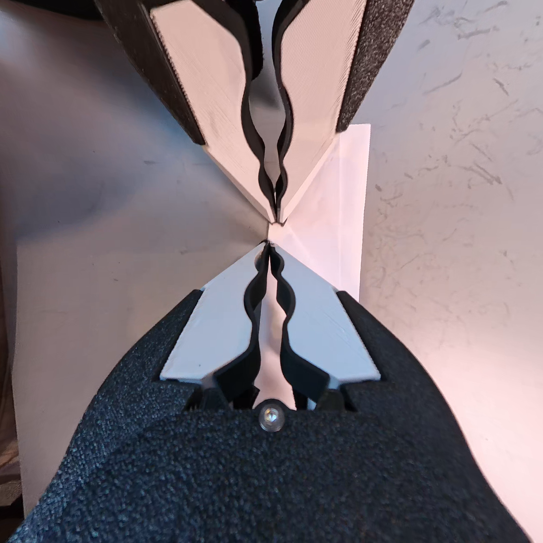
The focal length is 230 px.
### So how far away from us is the point at 113,55 in this picture? (Unit: cm) Return JSON.
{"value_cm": 15.4}

### Need the farther of the point at 463,485 and the point at 454,131 from the camera. Return JSON.
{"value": "point at 454,131"}

### Which sits closer to the camera, the point at 108,227 or the point at 299,26, in this frame? Return JSON.
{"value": "point at 299,26"}

### Let me know the depth of the point at 429,263. (Unit: cm) Return JSON.
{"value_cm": 15.4}

### Camera-to-point at 108,252 range? (Unit: cm) Return JSON.
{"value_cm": 15.7}

